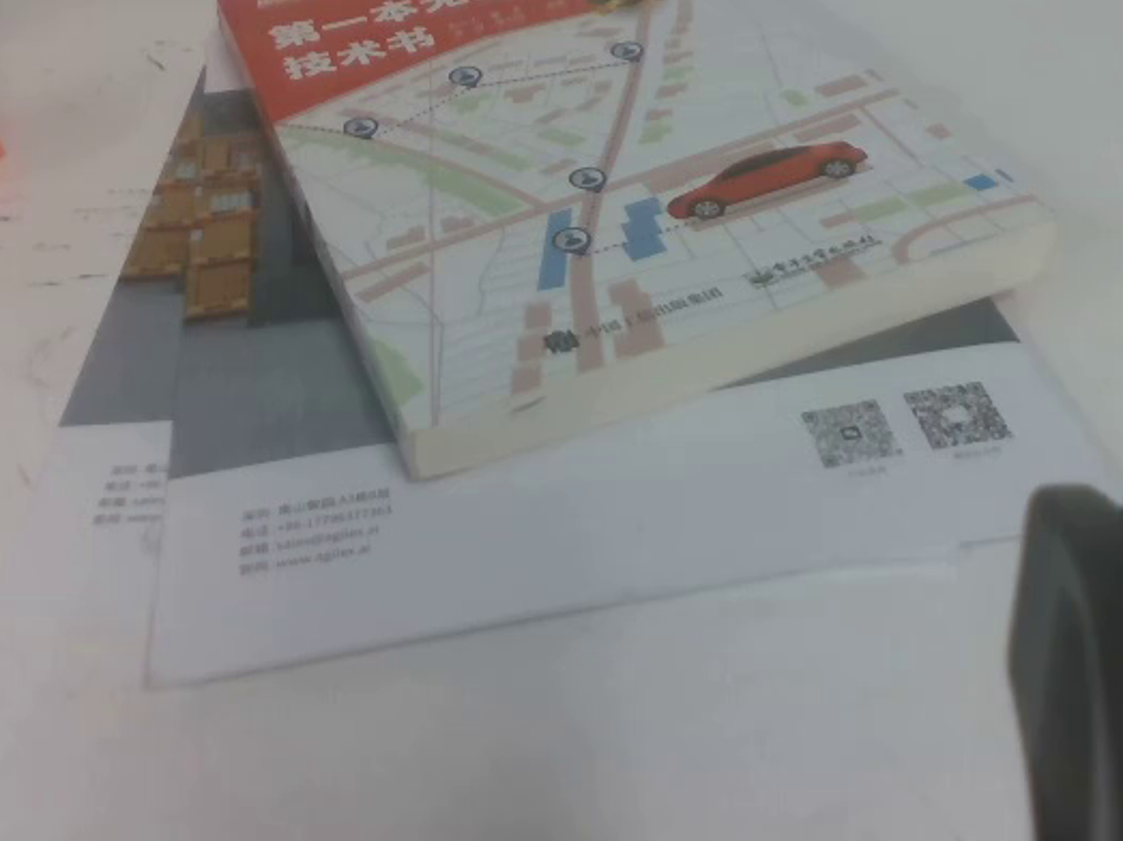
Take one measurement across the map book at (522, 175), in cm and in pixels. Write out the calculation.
Real size ≈ 18.0 cm
Opposite edges: (317, 244), (871, 59)
Size in pixels = √((871 - 317)² + (244 - 59)²) = 584 px
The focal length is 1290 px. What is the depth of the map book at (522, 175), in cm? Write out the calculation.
Depth = focal length × real size / size in pixels = 1290 × 18.0 / 584 = 39.8 cm
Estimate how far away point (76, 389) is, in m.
0.34
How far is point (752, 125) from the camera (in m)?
0.38
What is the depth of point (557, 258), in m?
0.34
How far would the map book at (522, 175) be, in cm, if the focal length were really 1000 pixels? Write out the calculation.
Depth = focal length × real size / size in pixels = 1000 × 18.0 / 584 = 30.8 cm
